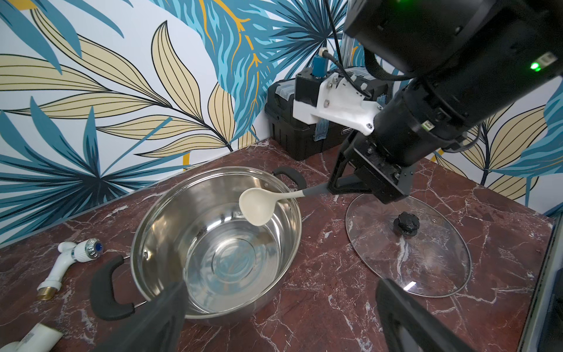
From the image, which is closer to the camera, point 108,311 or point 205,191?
point 108,311

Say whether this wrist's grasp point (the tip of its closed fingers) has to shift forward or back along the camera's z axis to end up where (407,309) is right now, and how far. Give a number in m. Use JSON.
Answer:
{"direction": "back", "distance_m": 0.023}

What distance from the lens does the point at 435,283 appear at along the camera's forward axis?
0.367 meters

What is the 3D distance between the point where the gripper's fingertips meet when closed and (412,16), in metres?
0.152

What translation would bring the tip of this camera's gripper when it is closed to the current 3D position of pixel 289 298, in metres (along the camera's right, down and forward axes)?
(0.014, 0.153, 0.252)

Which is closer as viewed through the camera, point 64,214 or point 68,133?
point 68,133

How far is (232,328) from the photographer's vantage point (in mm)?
316

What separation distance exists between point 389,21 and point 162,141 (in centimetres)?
58.4

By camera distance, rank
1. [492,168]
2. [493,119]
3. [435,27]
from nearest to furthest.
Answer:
[435,27] < [493,119] < [492,168]

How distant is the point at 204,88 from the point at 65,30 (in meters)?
0.264

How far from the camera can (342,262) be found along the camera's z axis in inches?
15.53

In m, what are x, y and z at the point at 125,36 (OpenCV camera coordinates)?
(-0.324, -0.270, 0.408)

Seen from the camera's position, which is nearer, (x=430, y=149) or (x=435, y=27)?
(x=435, y=27)

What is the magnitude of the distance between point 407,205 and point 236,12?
0.641m

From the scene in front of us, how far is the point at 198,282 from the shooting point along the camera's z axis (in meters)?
0.363

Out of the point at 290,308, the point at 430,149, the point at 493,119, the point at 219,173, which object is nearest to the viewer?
the point at 430,149

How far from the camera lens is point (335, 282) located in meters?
0.367

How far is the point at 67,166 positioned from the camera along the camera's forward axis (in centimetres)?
44.7

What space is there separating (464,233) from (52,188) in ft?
3.078

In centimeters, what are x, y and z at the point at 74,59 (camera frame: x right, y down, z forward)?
(-39.9, -20.9, 37.9)

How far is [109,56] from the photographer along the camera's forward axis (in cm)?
40.8

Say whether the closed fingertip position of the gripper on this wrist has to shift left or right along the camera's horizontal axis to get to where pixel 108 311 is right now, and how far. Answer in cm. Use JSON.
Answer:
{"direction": "left", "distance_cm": 19.6}

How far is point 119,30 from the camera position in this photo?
39.9 centimetres

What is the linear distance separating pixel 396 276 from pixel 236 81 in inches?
24.09

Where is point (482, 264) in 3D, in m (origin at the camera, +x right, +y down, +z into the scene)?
(0.401, 0.167, 0.392)

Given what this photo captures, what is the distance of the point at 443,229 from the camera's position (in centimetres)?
45.0

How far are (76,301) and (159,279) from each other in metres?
0.180
